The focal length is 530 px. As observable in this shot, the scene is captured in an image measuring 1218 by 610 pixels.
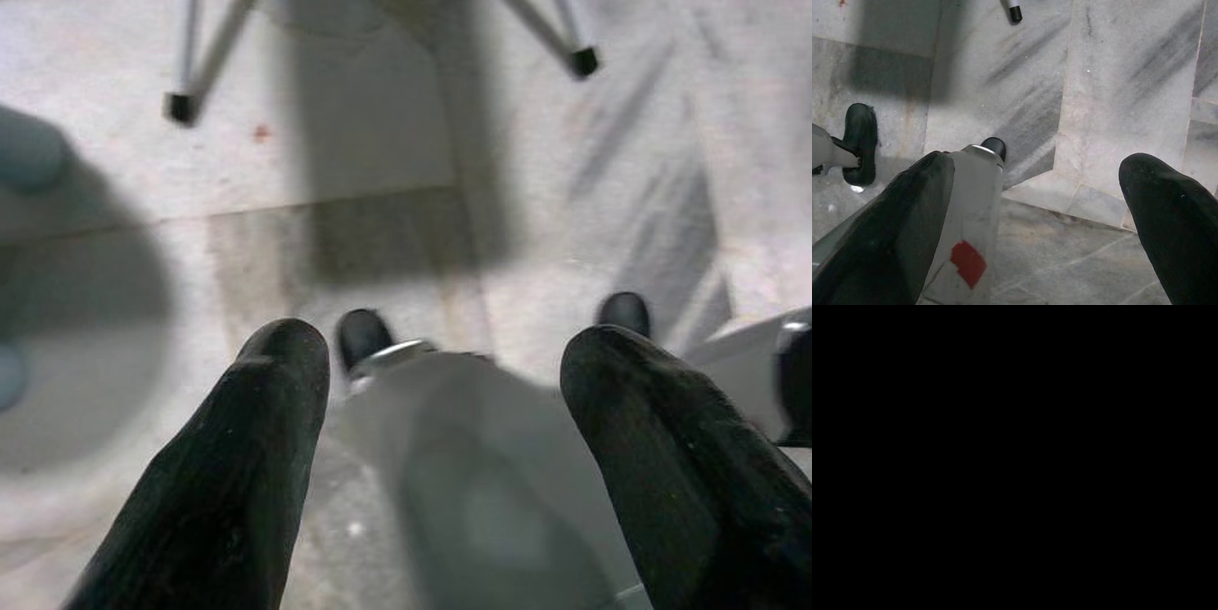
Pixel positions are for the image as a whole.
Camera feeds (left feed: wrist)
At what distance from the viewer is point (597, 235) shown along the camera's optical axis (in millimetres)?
667

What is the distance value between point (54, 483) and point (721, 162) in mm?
919

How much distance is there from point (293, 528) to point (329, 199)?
602 millimetres

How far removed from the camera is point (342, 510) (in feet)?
2.160

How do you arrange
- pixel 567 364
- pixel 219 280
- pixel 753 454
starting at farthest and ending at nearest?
1. pixel 219 280
2. pixel 567 364
3. pixel 753 454

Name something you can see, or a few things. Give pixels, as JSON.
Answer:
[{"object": "marble floor", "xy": [421, 137]}]

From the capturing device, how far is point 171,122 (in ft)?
2.003

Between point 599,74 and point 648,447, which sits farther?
point 599,74

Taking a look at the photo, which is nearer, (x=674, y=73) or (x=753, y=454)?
(x=753, y=454)

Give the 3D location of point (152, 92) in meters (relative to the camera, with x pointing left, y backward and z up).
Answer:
(0.294, -0.604, 0.245)

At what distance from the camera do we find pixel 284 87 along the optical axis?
0.641 metres

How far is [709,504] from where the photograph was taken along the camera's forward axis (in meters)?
0.060

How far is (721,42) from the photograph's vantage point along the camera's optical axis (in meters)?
0.672

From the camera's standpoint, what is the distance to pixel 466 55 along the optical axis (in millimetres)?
645

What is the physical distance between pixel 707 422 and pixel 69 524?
2.441ft

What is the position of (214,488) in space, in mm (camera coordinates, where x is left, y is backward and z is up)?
(22, -59, -21)

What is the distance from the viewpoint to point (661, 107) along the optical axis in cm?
67.0

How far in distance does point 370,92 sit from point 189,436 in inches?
25.18
